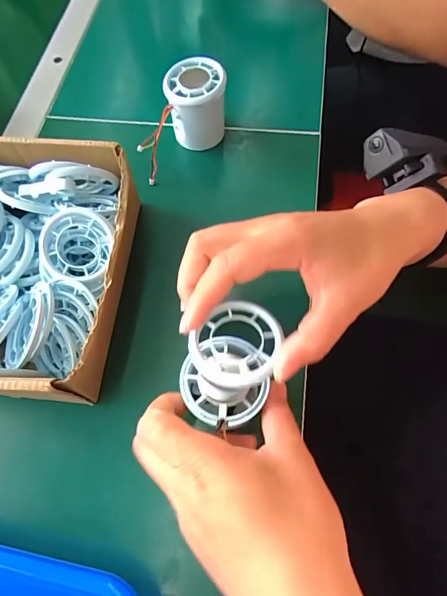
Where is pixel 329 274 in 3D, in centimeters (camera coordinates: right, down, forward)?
(6.0, -1.2, 21.4)

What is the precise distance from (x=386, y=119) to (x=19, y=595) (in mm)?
737

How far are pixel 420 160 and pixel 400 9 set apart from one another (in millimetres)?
278

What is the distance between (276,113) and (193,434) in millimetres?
524

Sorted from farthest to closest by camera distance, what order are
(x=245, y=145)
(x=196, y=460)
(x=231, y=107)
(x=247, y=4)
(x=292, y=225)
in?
(x=231, y=107) > (x=247, y=4) > (x=245, y=145) > (x=292, y=225) > (x=196, y=460)

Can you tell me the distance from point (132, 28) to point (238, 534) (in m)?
0.729

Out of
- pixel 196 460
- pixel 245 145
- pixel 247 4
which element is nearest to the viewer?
pixel 196 460

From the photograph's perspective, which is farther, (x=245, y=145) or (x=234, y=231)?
(x=245, y=145)

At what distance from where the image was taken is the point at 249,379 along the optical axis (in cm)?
20.8

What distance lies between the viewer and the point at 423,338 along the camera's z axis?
50.4cm

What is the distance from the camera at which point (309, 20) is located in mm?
485

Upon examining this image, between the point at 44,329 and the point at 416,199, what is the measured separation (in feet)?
0.860

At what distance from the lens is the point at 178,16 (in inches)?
23.67

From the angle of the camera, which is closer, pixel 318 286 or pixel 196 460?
pixel 196 460

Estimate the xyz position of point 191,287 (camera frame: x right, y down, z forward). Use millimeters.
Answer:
(-21, -5, 226)

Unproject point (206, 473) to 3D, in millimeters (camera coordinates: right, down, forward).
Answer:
(-9, 87, 175)

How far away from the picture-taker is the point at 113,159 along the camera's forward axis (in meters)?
0.296

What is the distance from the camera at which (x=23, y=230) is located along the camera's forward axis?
28.9cm

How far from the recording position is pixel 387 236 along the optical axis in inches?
8.84

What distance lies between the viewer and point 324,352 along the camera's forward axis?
21.0 cm

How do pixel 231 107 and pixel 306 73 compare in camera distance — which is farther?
pixel 231 107

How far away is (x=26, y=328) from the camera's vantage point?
0.868ft

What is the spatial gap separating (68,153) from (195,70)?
5.71 inches
